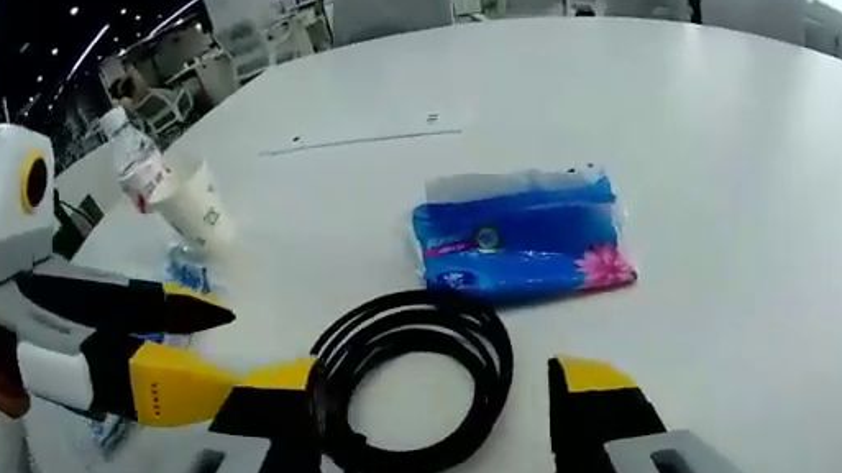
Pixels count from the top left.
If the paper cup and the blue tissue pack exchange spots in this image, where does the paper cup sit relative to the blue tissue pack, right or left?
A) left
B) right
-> B) right
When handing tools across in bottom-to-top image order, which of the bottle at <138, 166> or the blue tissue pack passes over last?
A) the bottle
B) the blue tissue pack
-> A) the bottle
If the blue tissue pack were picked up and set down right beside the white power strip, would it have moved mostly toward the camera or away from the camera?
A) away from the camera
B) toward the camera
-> A) away from the camera
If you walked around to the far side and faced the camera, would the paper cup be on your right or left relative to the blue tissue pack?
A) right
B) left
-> A) right
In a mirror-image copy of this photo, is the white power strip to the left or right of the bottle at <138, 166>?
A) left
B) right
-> A) left
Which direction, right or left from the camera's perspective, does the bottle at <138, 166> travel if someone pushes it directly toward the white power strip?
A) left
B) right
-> B) right
